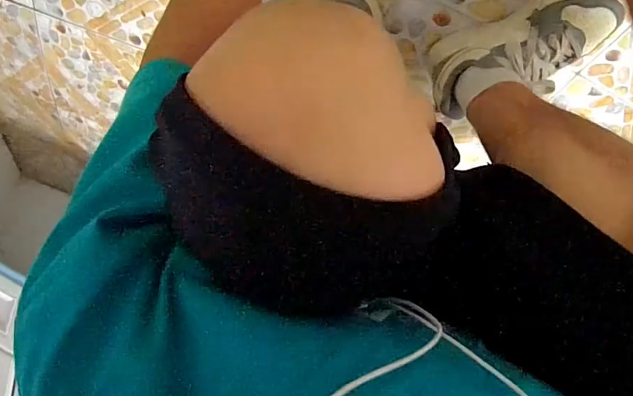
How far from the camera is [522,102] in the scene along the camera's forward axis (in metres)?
0.355

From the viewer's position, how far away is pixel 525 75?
431 mm

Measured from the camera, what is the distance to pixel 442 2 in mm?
494

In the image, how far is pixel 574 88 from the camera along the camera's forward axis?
1.817ft

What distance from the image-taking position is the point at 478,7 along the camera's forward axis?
0.488 meters
